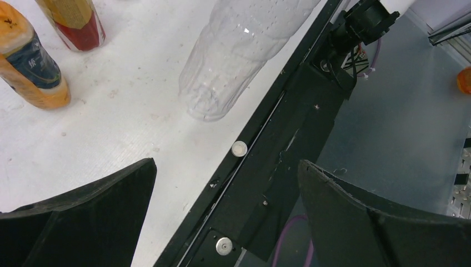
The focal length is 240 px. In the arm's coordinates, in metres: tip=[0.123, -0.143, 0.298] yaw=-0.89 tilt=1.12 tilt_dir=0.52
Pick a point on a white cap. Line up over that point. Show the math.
White cap: pixel (239, 147)
Where the gripper would land: (181, 178)
Error right in the image ≈ 0.106 m
Error up in the image ≈ 0.062 m
Image right, in the arm's axes = (cos(yaw), sin(yaw)) = (cos(-0.89), sin(-0.89)) = (0.629, -0.777)
Image up, in the arm's axes = (-sin(yaw), cos(yaw)) = (0.777, 0.629)
Move = error right × image right + error up × image up = 0.106 × (0.629, -0.777) + 0.062 × (0.777, 0.629) = (0.115, -0.043) m
New position = tip + move = (0.123, -0.143) + (0.115, -0.043) = (0.238, -0.186) m
Length of the move = √(0.115² + (-0.043)²) = 0.123 m
Lined up before moving (within 0.02 m)? 0.123 ≥ 0.02, so no
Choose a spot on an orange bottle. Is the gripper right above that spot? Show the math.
Orange bottle: pixel (30, 72)
Where the gripper would land: (181, 178)
Error right in the image ≈ -0.194 m
Error up in the image ≈ 0.116 m
Image right, in the arm's axes = (cos(yaw), sin(yaw)) = (cos(-0.89), sin(-0.89)) = (0.629, -0.777)
Image up, in the arm's axes = (-sin(yaw), cos(yaw)) = (0.777, 0.629)
Move = error right × image right + error up × image up = -0.194 × (0.629, -0.777) + 0.116 × (0.777, 0.629) = (-0.032, 0.224) m
New position = tip + move = (0.123, -0.143) + (-0.032, 0.224) = (0.091, 0.081) m
Length of the move = √((-0.032)² + 0.224²) = 0.226 m
Lined up (within 0.02 m)? 0.226 ≥ 0.02, so no
